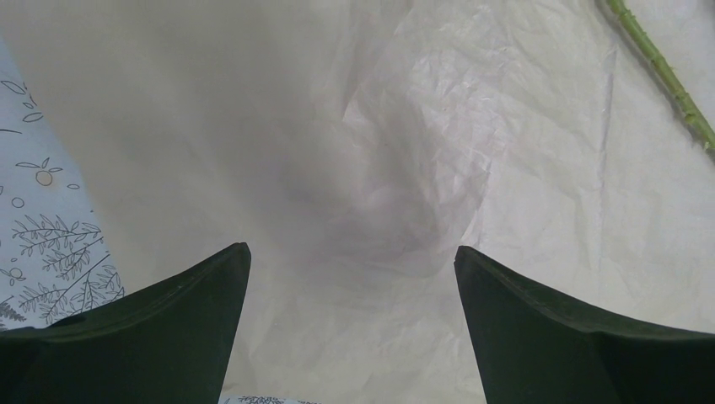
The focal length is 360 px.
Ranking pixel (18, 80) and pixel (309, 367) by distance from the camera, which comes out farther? Pixel (309, 367), by depth.
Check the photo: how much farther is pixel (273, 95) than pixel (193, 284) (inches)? My estimate is 2.8 inches.
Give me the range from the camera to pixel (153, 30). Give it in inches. Estimated at 6.3 inches.
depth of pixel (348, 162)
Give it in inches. 6.9 inches, roughly.
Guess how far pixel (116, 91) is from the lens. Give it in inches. About 6.6 inches from the camera.
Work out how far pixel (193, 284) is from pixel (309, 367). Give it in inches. Looks like 5.5 inches.
